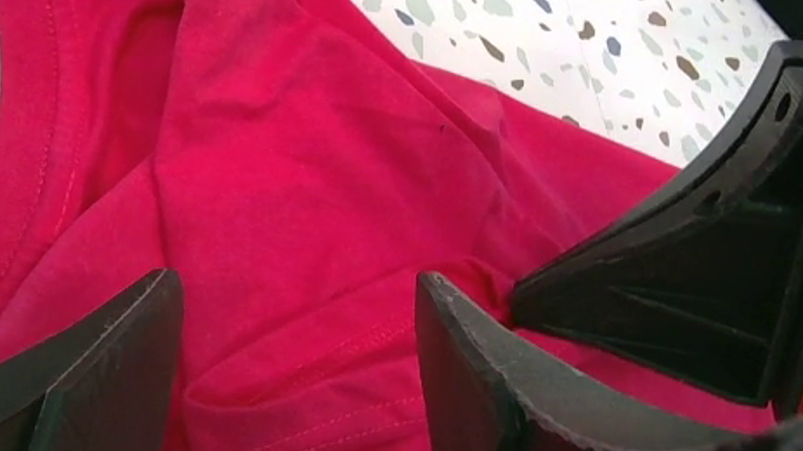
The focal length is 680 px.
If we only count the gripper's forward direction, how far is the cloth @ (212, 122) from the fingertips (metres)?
Around 0.084 m
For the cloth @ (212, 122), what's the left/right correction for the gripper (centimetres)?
Left 3.2 cm
